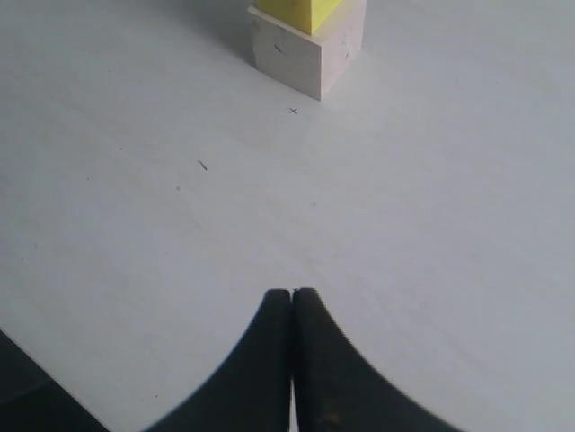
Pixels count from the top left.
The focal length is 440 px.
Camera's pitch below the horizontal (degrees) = 68
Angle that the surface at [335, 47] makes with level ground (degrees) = 89
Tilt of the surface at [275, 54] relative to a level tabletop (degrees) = 89
